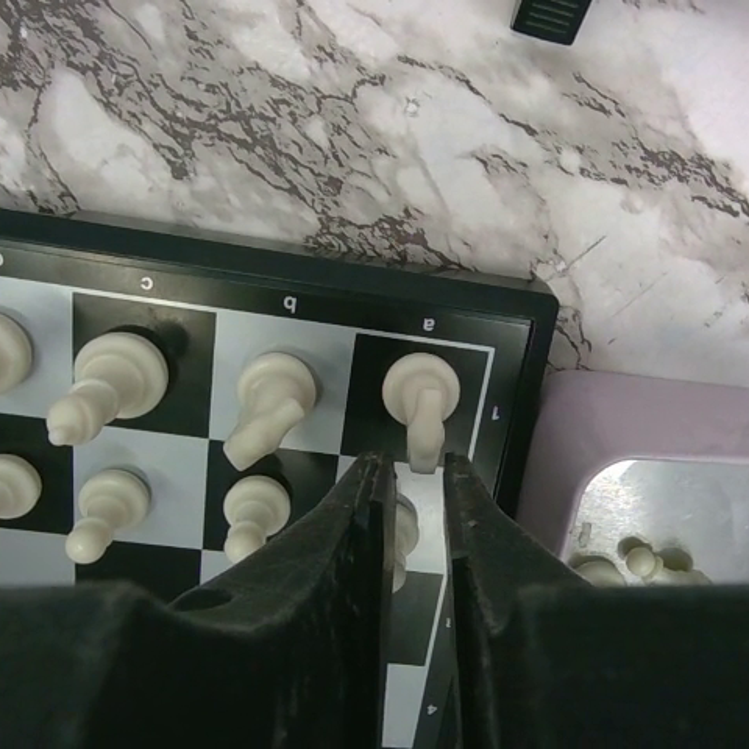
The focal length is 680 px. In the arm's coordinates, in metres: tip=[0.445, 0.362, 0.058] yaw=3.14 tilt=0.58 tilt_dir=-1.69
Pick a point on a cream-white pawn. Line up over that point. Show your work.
Cream-white pawn: at (3, 484)
Spot straight below the gripper: (415, 436)
Error right in the picture ≈ -0.096 m
Error up in the picture ≈ -0.007 m
Picture right, in the arm's axes = (cos(yaw), sin(yaw)) = (cos(3.14), sin(3.14)) = (-1.000, 0.002)
Picture up, in the arm's axes = (-sin(yaw), cos(yaw)) = (-0.002, -1.000)
Move = error right · picture right + error up · picture up = -0.096 · (-1.000, 0.002) + (-0.007) · (-0.002, -1.000) = (0.096, 0.007) m
New position = tip + move = (0.445, 0.362) + (0.096, 0.007) = (0.541, 0.369) m
Length of the move = √(0.096² + 0.007²) = 0.096 m
Lined up before the move (within 0.02 m)? 0.096 ≥ 0.02, so no
